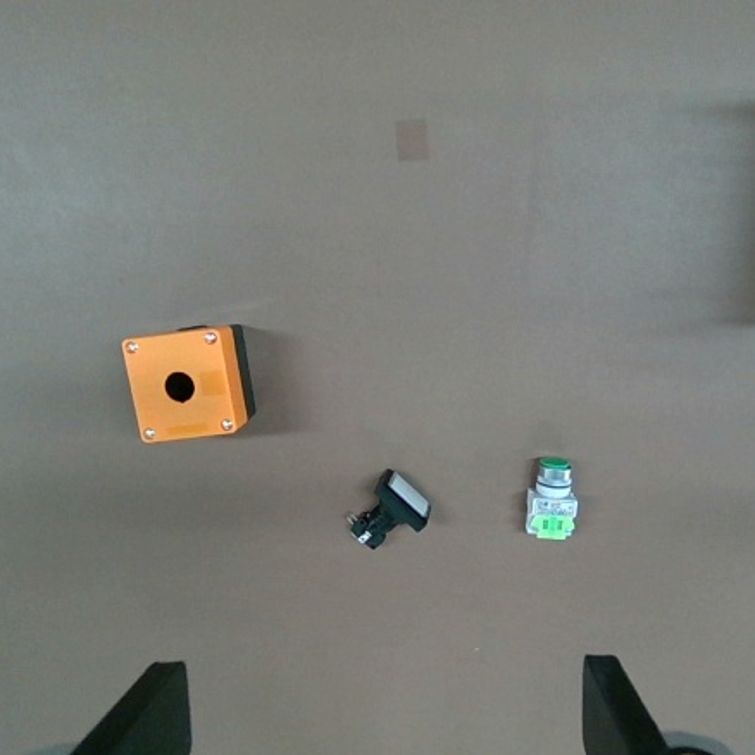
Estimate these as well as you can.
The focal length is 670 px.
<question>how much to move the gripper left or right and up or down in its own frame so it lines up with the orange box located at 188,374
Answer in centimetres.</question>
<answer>left 16.6, up 6.7</answer>
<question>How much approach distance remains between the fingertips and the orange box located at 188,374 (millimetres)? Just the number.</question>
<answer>322</answer>
